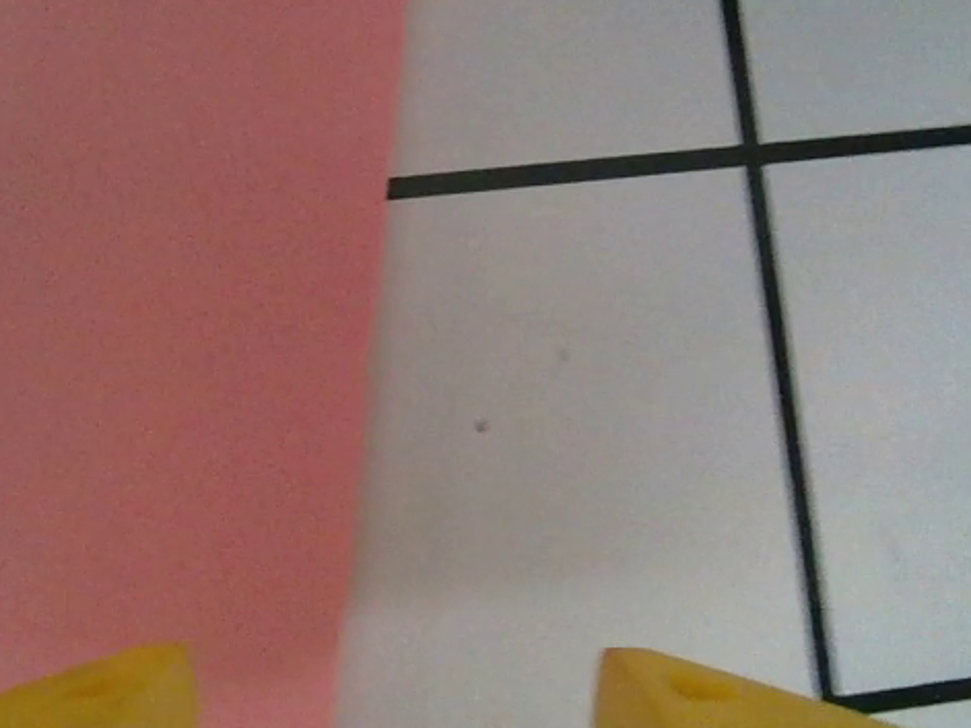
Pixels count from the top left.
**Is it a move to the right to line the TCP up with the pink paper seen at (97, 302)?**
nope

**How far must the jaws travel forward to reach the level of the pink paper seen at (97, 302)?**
62 millimeters

